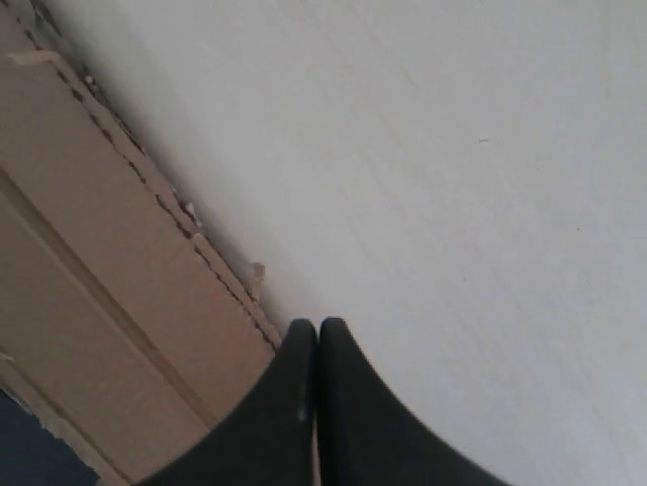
Input: The tan board located at 112,294 on the left side of the tool? (Y/N)
Output: Y
